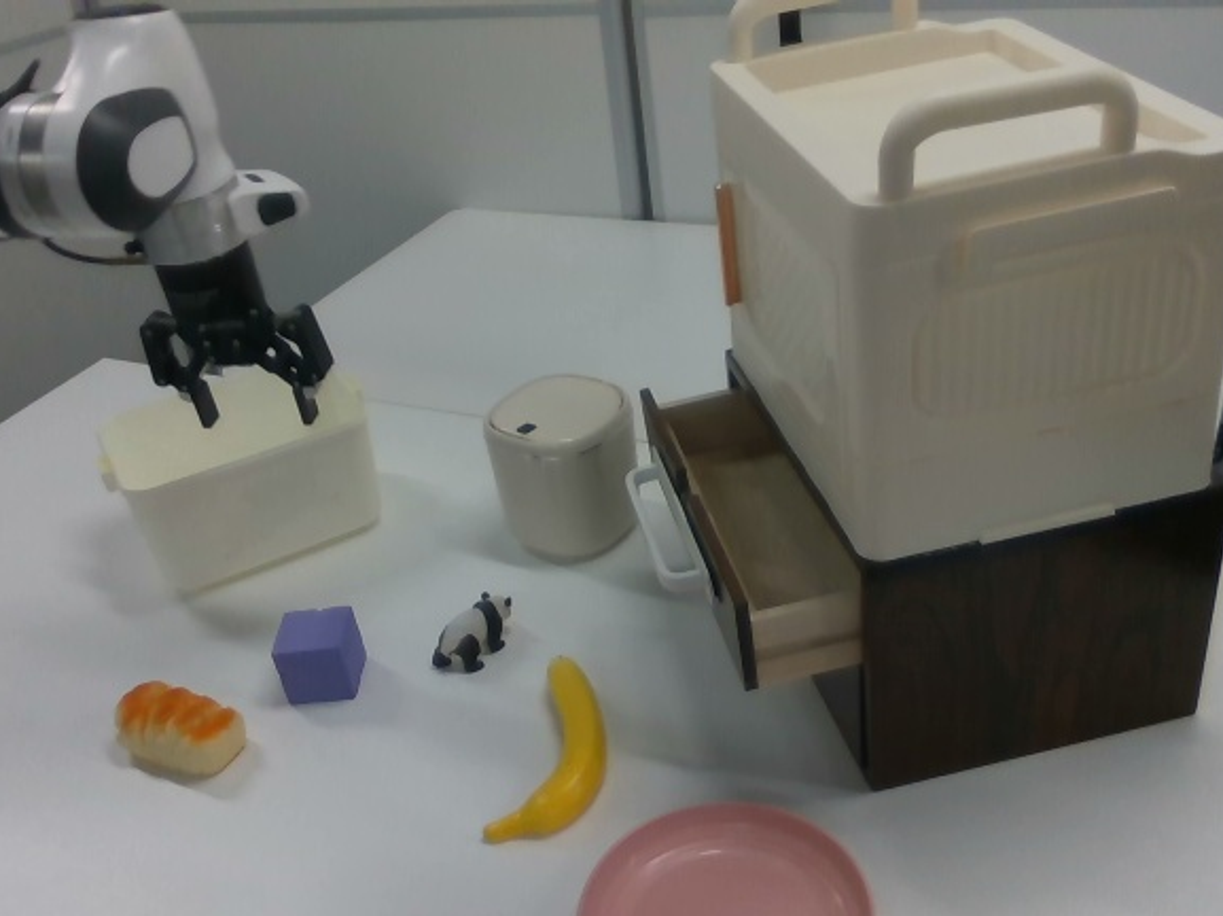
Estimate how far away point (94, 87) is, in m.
0.858
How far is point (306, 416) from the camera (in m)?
1.092
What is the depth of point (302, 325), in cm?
104.1
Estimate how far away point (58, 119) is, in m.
0.843
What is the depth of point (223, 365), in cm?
107.6
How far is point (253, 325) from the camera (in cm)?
104.2
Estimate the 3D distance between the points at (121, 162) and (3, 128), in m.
0.084
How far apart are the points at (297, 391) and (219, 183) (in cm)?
18.6
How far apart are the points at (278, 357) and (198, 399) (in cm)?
9.2
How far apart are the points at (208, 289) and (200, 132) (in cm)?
12.1
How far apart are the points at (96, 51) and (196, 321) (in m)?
0.217
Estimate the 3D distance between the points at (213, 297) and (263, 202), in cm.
8.4
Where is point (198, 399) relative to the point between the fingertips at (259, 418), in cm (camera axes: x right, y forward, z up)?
-4.8, -1.6, 1.5
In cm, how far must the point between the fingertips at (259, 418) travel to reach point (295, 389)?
6.0
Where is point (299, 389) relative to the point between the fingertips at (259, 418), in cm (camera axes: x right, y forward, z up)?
4.3, -3.6, 2.2
